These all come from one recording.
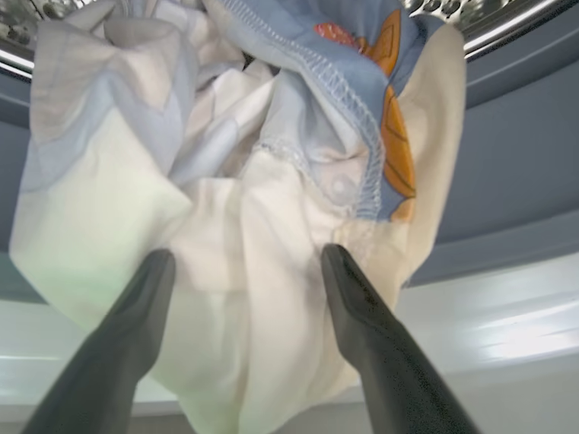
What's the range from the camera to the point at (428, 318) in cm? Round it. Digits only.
17
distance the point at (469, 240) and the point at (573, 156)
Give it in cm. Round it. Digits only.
4
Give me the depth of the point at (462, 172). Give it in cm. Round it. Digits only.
13
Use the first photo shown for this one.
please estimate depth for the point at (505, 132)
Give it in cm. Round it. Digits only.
13
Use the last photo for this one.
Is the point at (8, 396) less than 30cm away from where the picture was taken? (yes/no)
yes
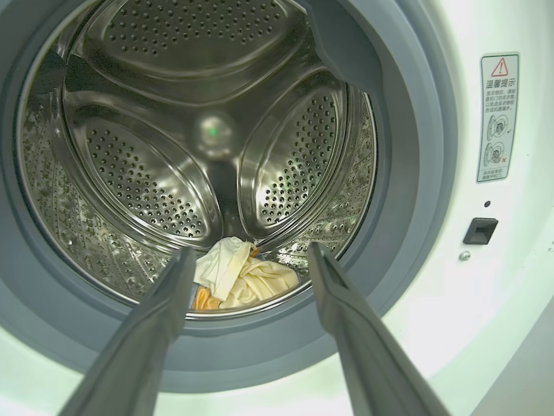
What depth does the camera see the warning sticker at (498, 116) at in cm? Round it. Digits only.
18
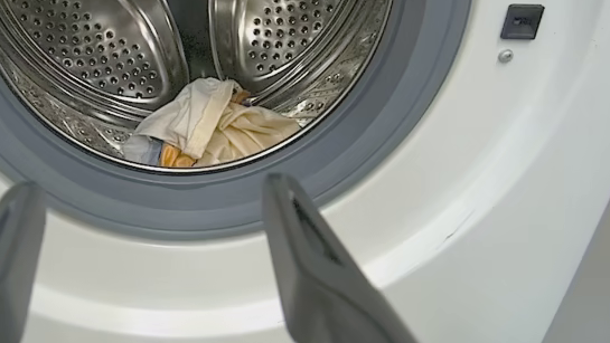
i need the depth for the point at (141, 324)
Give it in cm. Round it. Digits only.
42
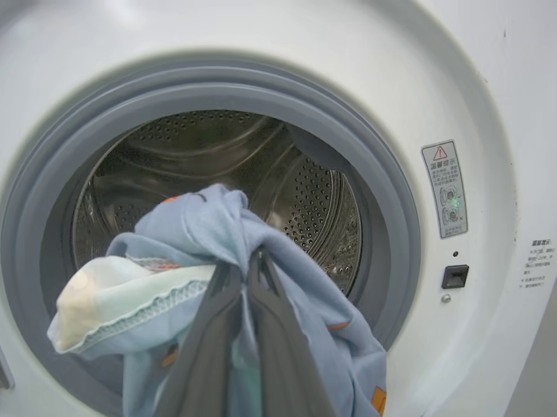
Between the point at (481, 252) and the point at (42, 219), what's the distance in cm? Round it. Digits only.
35
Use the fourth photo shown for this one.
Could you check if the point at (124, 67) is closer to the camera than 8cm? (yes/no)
no
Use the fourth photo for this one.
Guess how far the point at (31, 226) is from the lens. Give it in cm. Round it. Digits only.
18
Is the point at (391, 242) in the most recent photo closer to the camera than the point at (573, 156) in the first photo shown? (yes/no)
no
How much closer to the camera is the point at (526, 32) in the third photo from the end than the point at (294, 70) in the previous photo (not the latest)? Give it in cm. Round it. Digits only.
56
